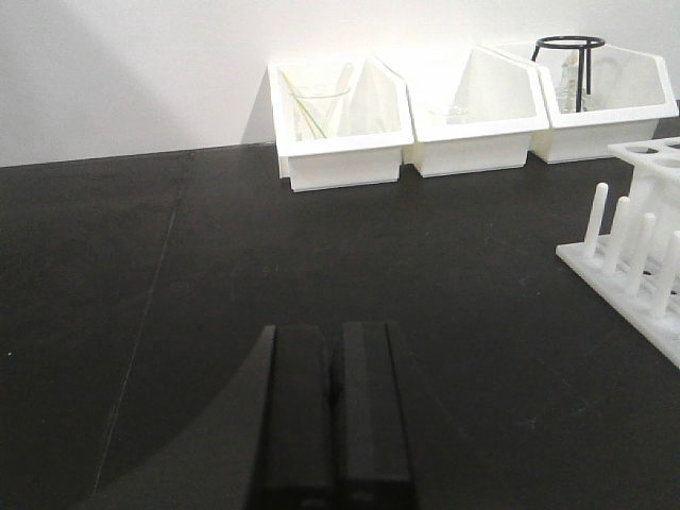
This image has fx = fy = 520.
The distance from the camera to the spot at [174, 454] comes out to 7.1 centimetres.
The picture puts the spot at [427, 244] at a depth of 48.9 centimetres.
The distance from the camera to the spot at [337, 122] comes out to 75.0 centimetres.
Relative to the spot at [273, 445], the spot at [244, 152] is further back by 68.2 centimetres.
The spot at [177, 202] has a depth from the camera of 61.5 centimetres.
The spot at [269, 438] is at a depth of 8.0 centimetres.
